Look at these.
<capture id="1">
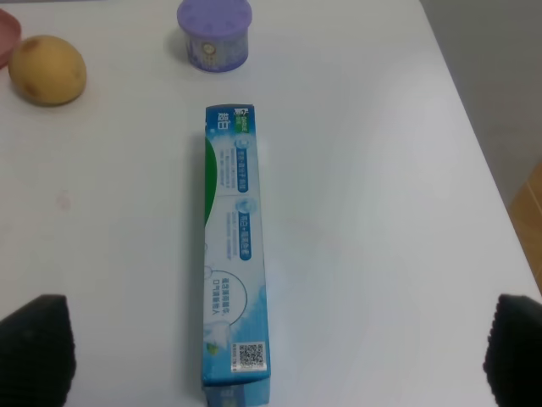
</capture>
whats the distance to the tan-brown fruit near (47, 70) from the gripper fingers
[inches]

16.8 inches.

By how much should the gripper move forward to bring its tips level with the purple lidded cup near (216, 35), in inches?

16.3 inches.

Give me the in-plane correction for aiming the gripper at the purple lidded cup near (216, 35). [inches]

Left: 2.1 inches and up: 1.5 inches.

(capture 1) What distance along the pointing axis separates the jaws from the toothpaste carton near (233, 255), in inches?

8.0 inches.

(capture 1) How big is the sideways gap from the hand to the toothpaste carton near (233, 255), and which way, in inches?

Left: 1.1 inches.

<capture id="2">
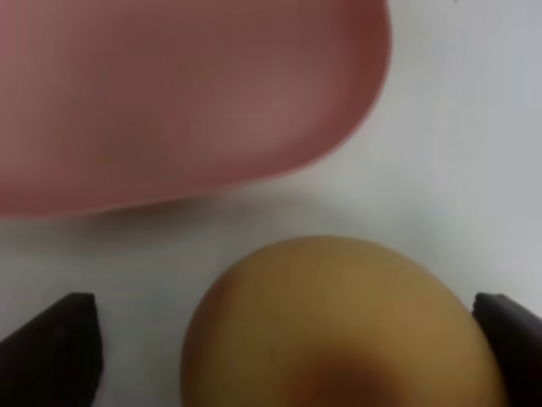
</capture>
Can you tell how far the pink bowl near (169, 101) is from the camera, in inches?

5.3 inches.

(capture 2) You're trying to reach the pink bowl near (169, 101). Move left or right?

Left.

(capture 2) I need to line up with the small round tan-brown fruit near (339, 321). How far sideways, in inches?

Right: 0.3 inches.

